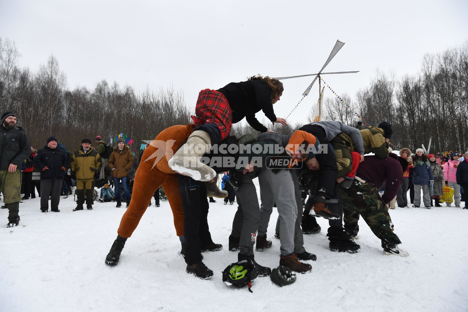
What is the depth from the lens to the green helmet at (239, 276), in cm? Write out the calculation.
Opposite edges: (222, 275), (257, 275)
Actual span across the line of sight ≈ 30.6 cm
Span in pixels = 257 − 222 = 35 px
Focal length ≈ 230 px
Distance from the camera = focal length × actual span / span in pixels = 230 × 30.6 / 35 = 201.1 cm
